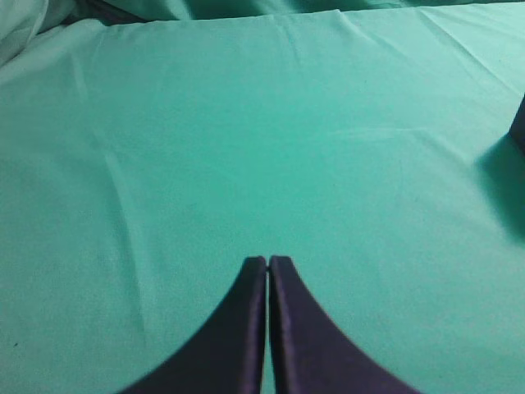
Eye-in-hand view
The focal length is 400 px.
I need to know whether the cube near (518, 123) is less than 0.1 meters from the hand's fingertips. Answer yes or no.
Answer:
no
